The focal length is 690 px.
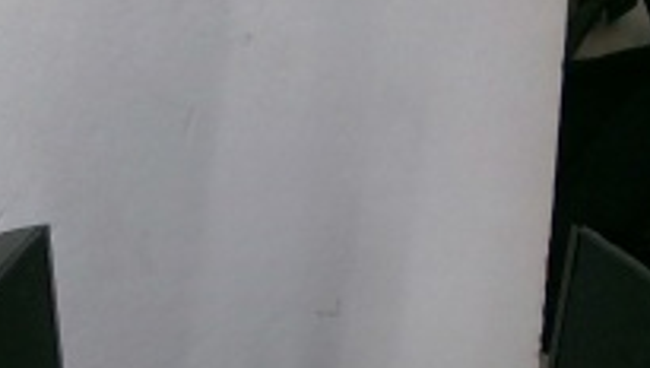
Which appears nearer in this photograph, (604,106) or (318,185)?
(318,185)

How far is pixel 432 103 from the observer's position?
0.204 metres

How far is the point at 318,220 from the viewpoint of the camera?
0.200 m

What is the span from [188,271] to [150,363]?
0.097ft

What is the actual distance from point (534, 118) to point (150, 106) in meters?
0.110

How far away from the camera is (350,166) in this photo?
0.661 feet

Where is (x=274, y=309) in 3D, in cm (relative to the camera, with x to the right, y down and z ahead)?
(-1.5, 3.7, 19.8)

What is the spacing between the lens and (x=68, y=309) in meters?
0.195

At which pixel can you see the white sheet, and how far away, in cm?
(258, 191), 20.0 cm

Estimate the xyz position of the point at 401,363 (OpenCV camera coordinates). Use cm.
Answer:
(2.2, 5.2, 20.0)

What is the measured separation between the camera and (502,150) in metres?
0.205

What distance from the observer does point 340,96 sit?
0.202 metres

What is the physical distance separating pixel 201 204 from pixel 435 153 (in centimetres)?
6.9

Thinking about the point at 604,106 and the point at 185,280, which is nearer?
the point at 185,280

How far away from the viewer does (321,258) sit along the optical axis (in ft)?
0.656

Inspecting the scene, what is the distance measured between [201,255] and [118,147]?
4.0 cm

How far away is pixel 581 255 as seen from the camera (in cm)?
10.5
